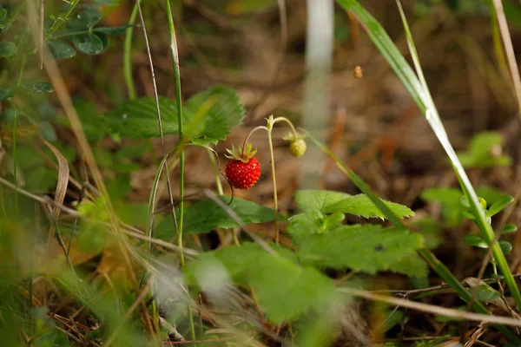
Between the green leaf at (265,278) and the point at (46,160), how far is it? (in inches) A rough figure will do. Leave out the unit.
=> 6
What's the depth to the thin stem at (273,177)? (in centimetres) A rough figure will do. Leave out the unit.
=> 29
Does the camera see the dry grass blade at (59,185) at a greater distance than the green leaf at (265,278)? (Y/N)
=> Y
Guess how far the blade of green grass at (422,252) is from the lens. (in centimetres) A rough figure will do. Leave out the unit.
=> 27
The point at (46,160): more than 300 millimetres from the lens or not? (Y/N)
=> Y
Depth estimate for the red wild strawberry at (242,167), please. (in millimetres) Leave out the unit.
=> 292
